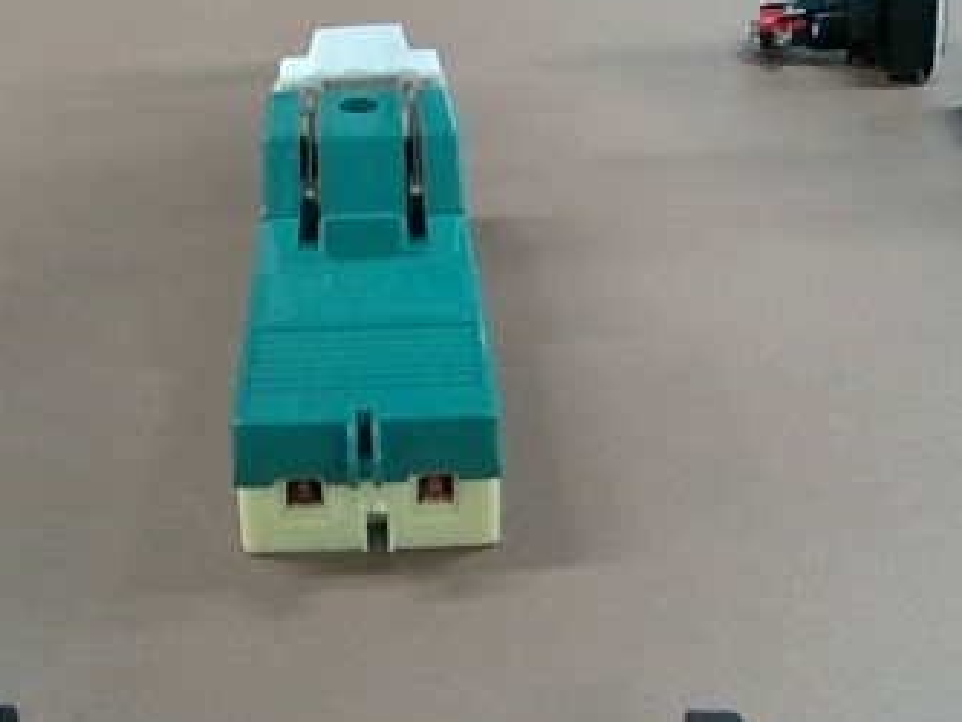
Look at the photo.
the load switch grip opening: 4cm.
